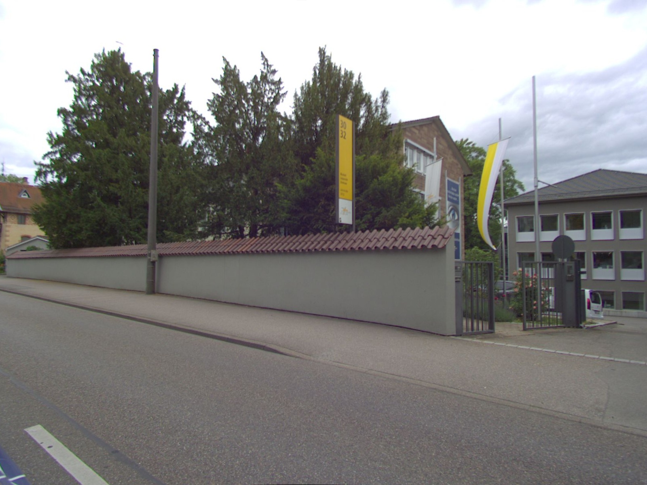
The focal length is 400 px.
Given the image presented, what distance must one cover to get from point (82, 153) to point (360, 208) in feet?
57.6

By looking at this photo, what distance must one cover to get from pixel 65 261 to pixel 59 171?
17.2 ft

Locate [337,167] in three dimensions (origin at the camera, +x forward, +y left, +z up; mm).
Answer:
(11342, -379, 2058)

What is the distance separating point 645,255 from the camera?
36.3m

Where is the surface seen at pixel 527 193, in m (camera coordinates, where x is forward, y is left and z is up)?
(42.58, -20.94, 4.91)

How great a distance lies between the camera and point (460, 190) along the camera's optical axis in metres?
31.8

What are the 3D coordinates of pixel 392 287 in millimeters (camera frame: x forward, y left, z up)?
(8718, -1480, -945)

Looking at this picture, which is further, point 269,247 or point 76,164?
point 76,164

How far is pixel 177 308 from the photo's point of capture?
1133 cm

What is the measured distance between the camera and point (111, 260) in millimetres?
17801

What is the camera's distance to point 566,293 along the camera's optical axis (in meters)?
10.2

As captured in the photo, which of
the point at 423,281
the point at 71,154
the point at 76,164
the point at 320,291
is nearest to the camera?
the point at 423,281

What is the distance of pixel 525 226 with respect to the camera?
46.1m

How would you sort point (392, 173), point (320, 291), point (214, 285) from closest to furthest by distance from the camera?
point (320, 291) < point (392, 173) < point (214, 285)

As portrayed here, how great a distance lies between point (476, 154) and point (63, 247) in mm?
50258

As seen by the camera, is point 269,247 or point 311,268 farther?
point 269,247

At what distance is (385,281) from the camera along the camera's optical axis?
29.1ft

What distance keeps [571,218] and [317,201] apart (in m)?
39.2

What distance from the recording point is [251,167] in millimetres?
15687

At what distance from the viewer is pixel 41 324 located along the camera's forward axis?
28.3 ft

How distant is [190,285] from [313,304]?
5560mm

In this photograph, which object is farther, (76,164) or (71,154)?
(76,164)

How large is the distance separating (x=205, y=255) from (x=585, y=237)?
38.1 meters
